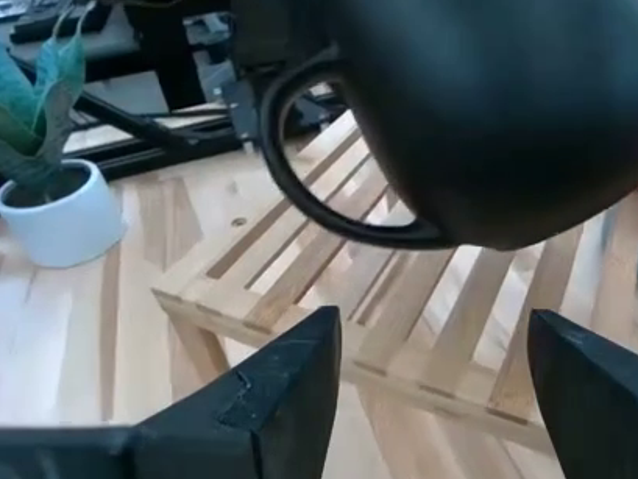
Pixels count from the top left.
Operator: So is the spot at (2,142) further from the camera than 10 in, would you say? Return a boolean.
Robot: True
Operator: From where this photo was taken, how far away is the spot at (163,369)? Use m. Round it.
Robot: 0.47 m
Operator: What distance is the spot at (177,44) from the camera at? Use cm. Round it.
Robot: 110 cm
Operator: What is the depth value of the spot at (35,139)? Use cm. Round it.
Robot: 57 cm
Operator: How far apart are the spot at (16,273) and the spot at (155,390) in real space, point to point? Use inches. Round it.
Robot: 11 in
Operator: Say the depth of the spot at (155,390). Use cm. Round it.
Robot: 45 cm
